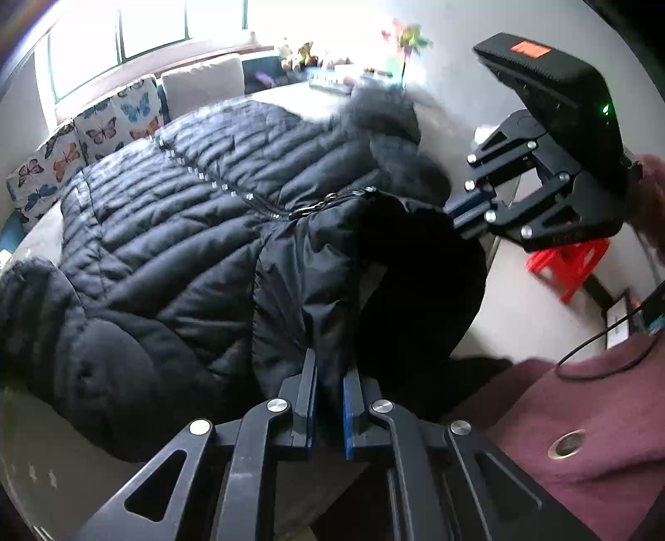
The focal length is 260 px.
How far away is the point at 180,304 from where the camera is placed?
0.148 meters

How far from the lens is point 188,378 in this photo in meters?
0.131

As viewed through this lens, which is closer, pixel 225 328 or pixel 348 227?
pixel 348 227

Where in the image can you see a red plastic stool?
(565, 266)

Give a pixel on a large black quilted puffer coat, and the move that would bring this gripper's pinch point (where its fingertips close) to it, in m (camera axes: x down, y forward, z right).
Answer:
(175, 233), offset (-0.077, 0.042, -0.126)

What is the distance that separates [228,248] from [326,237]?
9.5 centimetres

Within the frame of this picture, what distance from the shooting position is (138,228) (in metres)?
0.181

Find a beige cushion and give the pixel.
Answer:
(204,83)

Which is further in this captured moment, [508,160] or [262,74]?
[262,74]

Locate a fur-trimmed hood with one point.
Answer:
(387, 121)

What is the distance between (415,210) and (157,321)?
174 millimetres

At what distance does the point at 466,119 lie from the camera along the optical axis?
4.066ft

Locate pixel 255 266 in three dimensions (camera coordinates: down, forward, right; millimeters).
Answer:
(-13, 161, -50)

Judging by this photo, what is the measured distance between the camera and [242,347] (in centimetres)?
14.9

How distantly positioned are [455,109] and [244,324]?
185.7 cm

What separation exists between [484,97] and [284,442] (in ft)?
5.979

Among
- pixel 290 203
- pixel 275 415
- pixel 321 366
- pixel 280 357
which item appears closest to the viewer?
pixel 275 415

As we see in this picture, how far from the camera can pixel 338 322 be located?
0.097 m

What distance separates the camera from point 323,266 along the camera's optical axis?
106mm

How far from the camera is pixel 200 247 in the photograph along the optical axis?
0.535ft

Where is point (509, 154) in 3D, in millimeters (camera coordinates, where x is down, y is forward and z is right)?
(-59, 83, 80)
